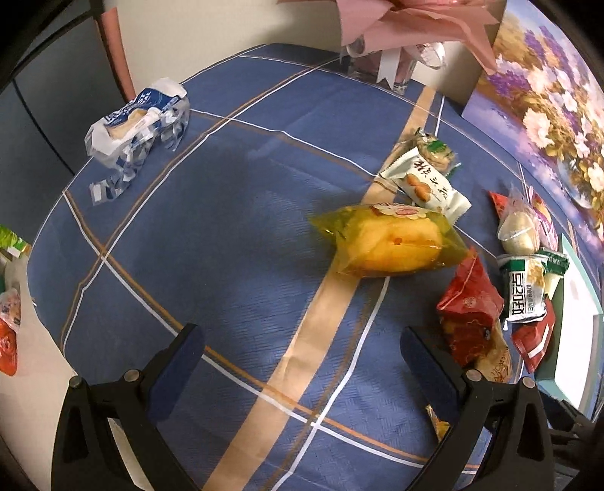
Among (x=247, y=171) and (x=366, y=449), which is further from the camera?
(x=247, y=171)

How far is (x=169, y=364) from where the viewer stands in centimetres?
6.9

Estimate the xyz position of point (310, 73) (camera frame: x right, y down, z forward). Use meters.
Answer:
(0.016, -0.323, 0.309)

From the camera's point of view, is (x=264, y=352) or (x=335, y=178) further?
(x=335, y=178)

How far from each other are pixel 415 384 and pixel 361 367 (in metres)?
0.048

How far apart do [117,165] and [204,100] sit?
0.572 feet

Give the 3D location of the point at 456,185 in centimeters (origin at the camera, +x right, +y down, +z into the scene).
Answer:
(18.6, -8.8, 22.2)

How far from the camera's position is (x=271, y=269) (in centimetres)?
17.2

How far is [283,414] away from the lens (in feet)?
0.434

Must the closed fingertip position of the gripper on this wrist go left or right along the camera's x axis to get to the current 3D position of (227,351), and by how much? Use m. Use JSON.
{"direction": "left", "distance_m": 0.051}

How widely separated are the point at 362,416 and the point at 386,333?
6.5 centimetres

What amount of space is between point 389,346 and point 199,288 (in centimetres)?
14.9

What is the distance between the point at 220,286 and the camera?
165 mm

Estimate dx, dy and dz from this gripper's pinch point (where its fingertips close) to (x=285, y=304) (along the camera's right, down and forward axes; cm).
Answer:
(-1.1, -0.2, 3.2)

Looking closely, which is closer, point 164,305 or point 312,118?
point 164,305

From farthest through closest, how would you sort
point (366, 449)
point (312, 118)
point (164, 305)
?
point (312, 118), point (164, 305), point (366, 449)

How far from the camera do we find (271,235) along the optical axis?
0.183 m

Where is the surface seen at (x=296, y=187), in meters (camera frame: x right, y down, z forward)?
(-0.004, -0.065, 0.203)

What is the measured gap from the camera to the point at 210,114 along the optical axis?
25.1 cm

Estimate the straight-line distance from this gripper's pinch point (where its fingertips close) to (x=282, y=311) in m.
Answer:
0.033

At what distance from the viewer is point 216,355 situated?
0.146m

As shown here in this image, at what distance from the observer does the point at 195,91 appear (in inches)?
11.08

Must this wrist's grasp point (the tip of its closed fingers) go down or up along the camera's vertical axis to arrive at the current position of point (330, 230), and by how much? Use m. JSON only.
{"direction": "up", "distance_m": 0.055}

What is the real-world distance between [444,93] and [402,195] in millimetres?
389

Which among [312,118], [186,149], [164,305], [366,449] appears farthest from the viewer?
[312,118]

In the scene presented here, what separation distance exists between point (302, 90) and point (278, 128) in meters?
0.114

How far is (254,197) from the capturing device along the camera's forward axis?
19.6cm
